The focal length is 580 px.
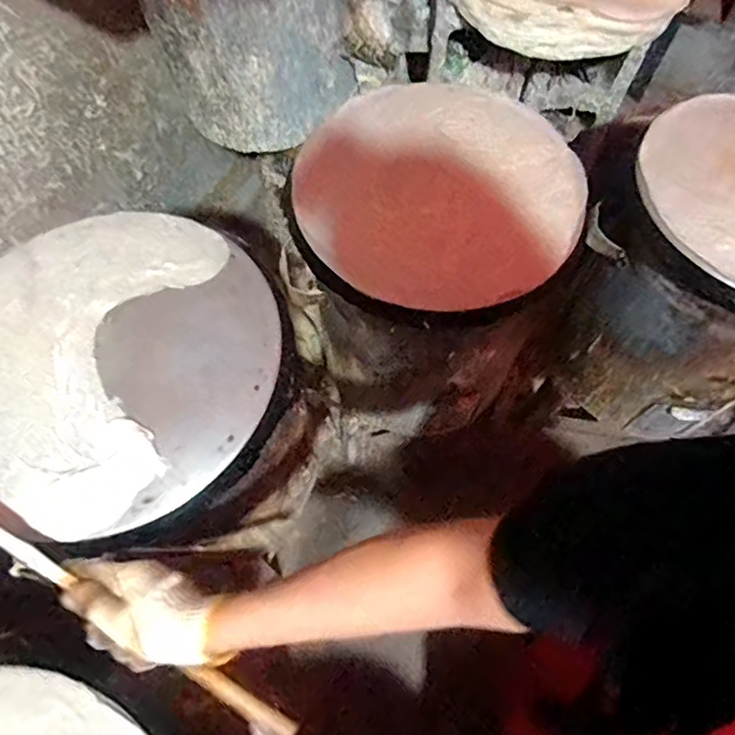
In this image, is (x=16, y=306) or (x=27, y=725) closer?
(x=27, y=725)

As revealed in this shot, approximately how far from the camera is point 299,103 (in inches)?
42.21

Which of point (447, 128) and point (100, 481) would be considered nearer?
point (100, 481)

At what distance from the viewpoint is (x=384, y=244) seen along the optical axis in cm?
70.9

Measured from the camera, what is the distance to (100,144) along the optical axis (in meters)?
1.196

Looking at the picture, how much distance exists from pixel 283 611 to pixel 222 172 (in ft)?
4.443

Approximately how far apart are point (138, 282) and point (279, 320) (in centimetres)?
17.0

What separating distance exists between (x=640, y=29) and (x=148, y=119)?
3.343 ft

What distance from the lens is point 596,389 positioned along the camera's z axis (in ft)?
3.551

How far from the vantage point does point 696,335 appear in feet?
2.640

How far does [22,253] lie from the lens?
704 millimetres

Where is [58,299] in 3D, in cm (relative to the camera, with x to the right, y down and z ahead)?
(-34.8, -7.9, 66.4)

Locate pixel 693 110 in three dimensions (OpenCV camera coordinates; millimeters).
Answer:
(489, -385, 817)

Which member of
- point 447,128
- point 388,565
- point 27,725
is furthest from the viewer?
point 447,128

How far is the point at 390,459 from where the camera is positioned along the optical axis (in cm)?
141.0

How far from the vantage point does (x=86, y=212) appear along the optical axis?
1241 mm

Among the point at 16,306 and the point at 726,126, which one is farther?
the point at 726,126

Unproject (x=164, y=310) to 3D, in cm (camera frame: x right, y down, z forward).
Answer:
(-22.9, -6.7, 66.3)

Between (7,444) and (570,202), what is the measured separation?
703 millimetres

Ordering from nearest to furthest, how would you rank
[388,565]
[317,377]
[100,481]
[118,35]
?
[388,565] < [100,481] < [118,35] < [317,377]

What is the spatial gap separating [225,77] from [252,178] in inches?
23.28

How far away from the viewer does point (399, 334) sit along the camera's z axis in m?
0.752

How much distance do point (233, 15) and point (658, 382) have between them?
3.023 feet
